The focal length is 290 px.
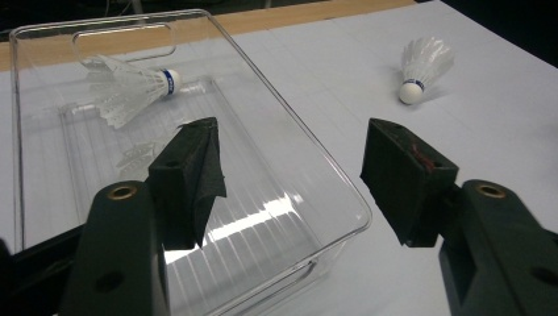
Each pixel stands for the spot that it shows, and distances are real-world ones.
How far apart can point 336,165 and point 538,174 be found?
27.9 cm

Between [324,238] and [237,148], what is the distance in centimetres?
11.5

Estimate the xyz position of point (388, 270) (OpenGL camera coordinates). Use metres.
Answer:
(0.083, -0.085, -0.215)

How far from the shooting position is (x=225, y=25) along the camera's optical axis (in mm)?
436

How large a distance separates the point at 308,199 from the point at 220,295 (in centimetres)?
10.2

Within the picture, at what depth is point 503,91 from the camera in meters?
0.403

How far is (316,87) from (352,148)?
0.326 feet

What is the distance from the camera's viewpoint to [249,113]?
0.301 metres

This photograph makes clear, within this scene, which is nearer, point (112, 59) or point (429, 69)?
point (112, 59)

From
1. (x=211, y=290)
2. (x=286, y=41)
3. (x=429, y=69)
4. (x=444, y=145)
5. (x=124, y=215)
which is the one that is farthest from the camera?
(x=286, y=41)

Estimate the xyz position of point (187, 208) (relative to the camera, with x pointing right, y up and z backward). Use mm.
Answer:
(-25, -14, -79)

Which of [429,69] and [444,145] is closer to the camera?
[444,145]

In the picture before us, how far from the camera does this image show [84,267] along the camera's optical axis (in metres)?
0.052

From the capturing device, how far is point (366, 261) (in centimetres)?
21.7

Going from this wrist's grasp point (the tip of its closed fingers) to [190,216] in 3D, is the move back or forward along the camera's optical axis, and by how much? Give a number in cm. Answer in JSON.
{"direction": "back", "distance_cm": 2.7}

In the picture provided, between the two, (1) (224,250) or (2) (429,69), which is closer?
(1) (224,250)

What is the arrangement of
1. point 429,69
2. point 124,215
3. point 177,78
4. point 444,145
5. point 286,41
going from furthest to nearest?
point 286,41 > point 429,69 > point 444,145 > point 177,78 > point 124,215

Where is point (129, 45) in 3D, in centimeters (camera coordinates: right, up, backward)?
(-18.9, 14.2, -35.7)

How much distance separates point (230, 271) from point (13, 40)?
231 millimetres

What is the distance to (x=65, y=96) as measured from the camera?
28.4 centimetres

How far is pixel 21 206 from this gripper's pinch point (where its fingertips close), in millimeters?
130

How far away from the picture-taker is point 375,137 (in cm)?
10.2

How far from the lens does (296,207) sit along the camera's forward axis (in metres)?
0.239

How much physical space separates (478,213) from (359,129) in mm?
254

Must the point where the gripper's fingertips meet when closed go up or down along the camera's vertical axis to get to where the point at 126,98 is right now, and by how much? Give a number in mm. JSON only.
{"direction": "up", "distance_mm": 49}

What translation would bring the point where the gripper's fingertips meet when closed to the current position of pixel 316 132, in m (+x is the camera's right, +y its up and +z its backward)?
(0.034, 0.023, -0.192)

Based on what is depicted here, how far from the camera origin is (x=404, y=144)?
0.292ft
